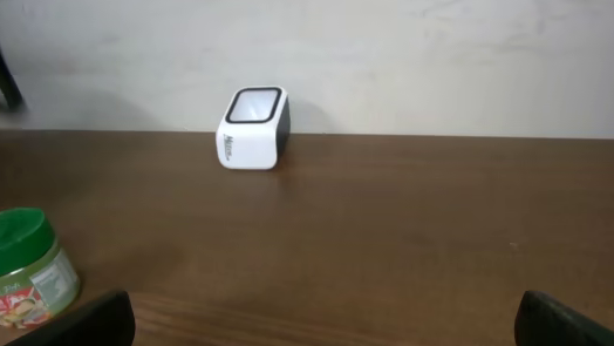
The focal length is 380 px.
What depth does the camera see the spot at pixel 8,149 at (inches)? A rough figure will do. 29
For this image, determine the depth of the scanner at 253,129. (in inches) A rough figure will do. 21
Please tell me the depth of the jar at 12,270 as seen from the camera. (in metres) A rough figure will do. 0.30
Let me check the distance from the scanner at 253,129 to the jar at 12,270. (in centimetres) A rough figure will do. 31
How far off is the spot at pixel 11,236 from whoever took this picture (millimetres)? 313
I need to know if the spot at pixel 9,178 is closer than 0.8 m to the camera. yes
